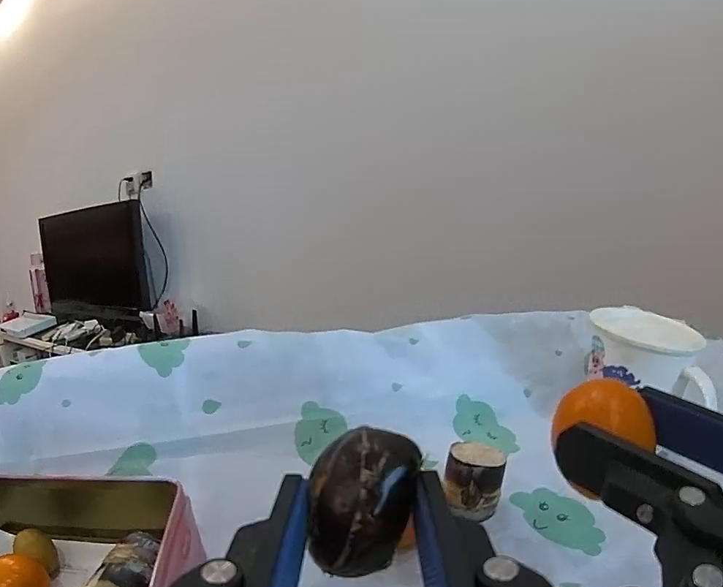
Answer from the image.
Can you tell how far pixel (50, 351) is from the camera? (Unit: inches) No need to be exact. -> It's roughly 60 in from the lens.
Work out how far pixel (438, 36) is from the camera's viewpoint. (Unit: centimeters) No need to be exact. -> It's roughly 116 cm from the lens.
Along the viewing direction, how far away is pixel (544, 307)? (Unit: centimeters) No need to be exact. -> Roughly 121 cm.
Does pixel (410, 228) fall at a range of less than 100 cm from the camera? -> no
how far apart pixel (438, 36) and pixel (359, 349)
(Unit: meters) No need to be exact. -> Close to 1.17 m.
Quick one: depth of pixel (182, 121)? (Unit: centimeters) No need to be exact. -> The camera is 153 cm from pixel (182, 121).
